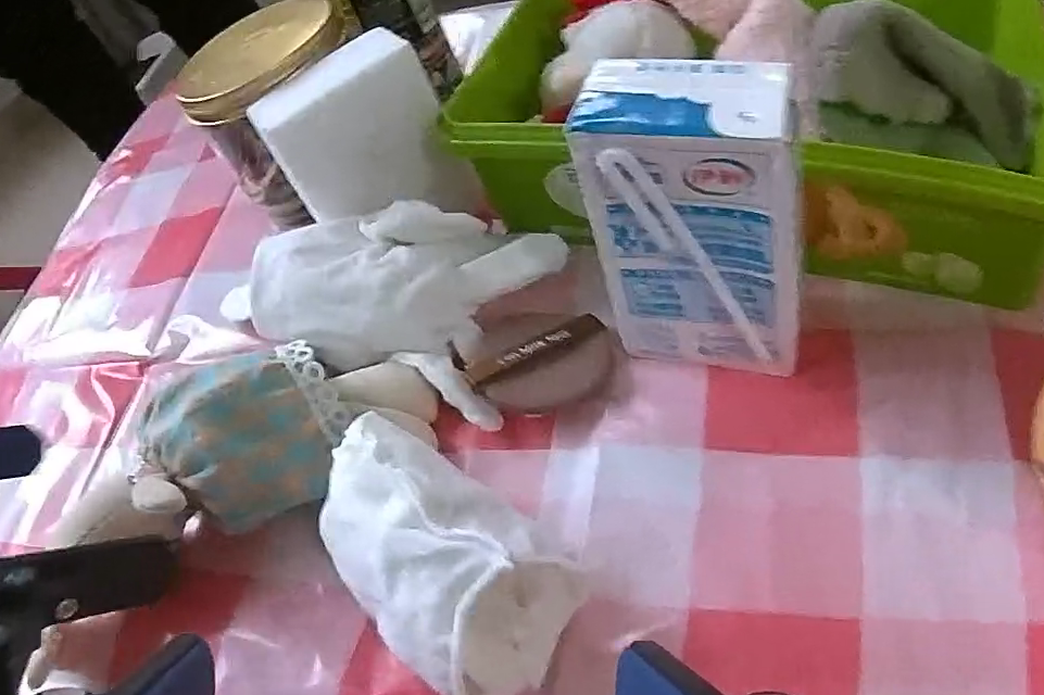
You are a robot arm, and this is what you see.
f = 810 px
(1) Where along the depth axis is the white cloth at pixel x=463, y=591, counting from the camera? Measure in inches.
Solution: It's 8.4 inches away.
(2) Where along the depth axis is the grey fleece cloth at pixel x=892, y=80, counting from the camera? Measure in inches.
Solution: It's 9.9 inches away.
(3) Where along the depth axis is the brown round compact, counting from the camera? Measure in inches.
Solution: It's 11.4 inches away.
